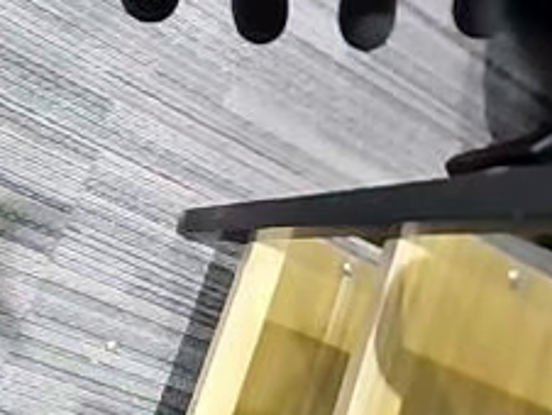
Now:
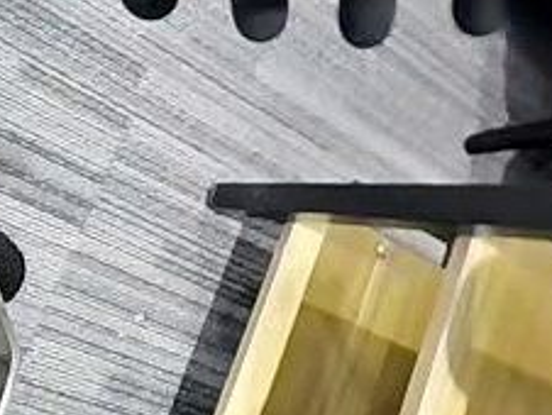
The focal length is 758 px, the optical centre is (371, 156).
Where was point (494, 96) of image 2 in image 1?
[474, 118]
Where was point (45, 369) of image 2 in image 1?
[17, 396]
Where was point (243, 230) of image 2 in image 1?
[216, 256]
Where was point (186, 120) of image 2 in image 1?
[155, 150]
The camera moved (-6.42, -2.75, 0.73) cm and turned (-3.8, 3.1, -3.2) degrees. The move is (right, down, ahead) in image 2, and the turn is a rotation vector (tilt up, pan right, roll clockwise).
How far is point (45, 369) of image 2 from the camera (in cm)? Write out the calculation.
Same point in image 1: (17, 396)
Lens distortion: small
Without the rotation = (17, 396) rotated by (3.8, -3.1, 3.2) degrees = (-39, 326)
Parallax in x = -39 - 45 = -84 px
Pixels from centre = -39 - 371 = -410 px
Depth = (focal length × move right - pixels from centre × move ahead) / parallax = (758 × (-6.42) - (-410) × 0.73) / (-84) = (-4866.36 - (-299.3)) / (-84) = -4567.06 / (-84) = 54.4 cm
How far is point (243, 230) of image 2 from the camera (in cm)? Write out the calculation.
Same point in image 1: (216, 256)
Lens distortion: small
Without the rotation = (216, 256) rotated by (3.8, -3.1, 3.2) degrees = (170, 196)
Parallax in x = 170 - 243 = -73 px
Pixels from centre = 170 - 371 = -201 px
Depth = (focal length × move right - pixels from centre × move ahead) / parallax = (758 × (-6.42) - (-201) × 0.73) / (-73) = (-4866.36 - (-146.73)) / (-73) = -4719.63 / (-73) = 64.7 cm
